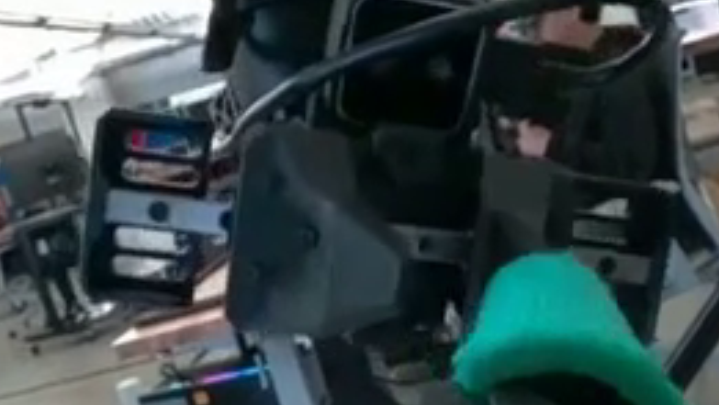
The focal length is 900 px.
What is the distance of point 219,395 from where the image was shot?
2.430 m

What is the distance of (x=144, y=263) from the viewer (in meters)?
0.260

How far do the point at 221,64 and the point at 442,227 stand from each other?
0.385ft

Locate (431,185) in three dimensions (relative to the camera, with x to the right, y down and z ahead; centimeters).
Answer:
(2.2, -0.5, 27.5)

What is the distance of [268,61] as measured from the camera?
0.331 m

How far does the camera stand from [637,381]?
98 millimetres

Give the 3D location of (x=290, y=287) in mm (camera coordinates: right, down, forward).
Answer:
(-18, 23, 238)

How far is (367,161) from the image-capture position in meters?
0.273

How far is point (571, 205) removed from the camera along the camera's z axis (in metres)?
0.268

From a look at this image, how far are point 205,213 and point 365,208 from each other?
5.4 cm

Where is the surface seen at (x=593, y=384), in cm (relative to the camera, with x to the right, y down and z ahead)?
(2.7, 2.1, 10.1)

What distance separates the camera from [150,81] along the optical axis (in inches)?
209.54

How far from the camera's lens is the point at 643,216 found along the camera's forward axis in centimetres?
28.7

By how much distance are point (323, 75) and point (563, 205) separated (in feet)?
0.273

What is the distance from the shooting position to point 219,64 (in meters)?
0.341
